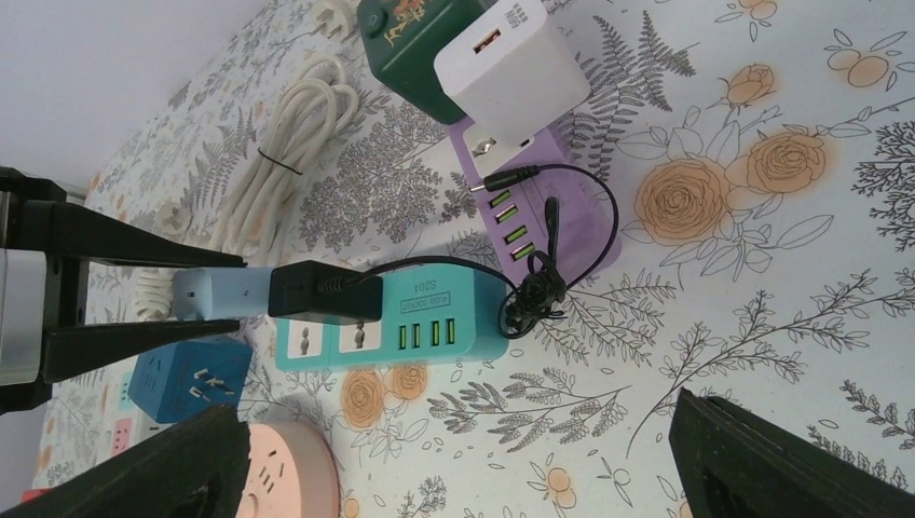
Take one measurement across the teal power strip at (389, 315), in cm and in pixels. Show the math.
Actual span ~ 4.8 cm
Edges: (387, 274), (393, 363)
Span in pixels = sqrt((393 - 387)**2 + (363 - 274)**2) = 89 px
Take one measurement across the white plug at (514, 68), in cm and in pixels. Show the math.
Actual span ~ 4.8 cm
Edges: (460, 107), (561, 36)
Span in pixels = sqrt((561 - 460)**2 + (107 - 36)**2) = 123 px
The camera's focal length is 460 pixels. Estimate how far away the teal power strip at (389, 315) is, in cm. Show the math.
Distance from the camera = focal length * actual span / span in pixels = 460 * 4.8 / 89 = 24.8 cm
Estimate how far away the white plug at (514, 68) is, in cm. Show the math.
Distance from the camera = focal length * actual span / span in pixels = 460 * 4.8 / 123 = 18.0 cm
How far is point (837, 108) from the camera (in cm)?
18.0
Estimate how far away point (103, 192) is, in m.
0.694
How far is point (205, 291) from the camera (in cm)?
23.0
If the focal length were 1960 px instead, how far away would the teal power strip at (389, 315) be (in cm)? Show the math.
Distance from the camera = focal length * actual span / span in pixels = 1960 * 4.8 / 89 = 105.7 cm
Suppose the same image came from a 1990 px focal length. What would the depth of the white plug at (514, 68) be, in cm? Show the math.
Distance from the camera = focal length * actual span / span in pixels = 1990 * 4.8 / 123 = 77.7 cm
